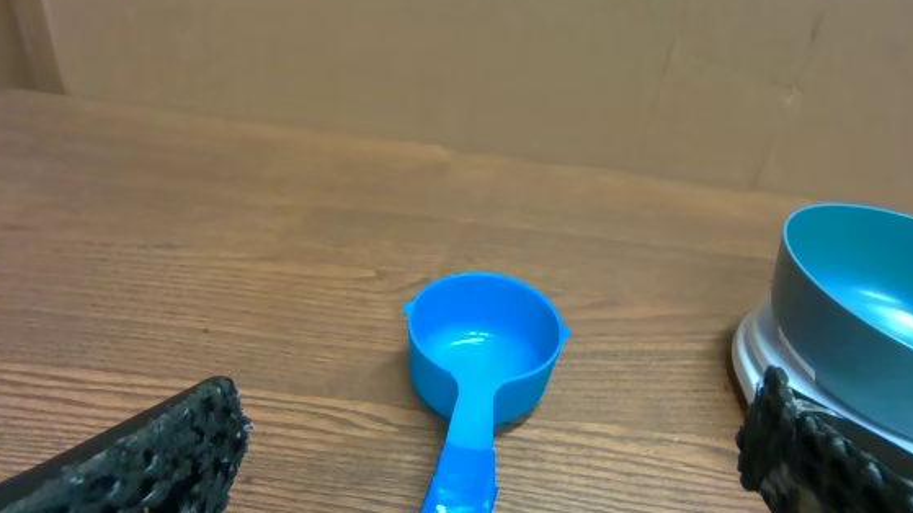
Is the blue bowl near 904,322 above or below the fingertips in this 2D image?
The blue bowl near 904,322 appears above the fingertips in the 2D image.
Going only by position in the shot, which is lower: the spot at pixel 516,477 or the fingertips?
The spot at pixel 516,477 is lower in the shot.
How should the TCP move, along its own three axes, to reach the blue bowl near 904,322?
Move the gripper 274 millimeters right, 150 millimeters down and 223 millimeters forward.
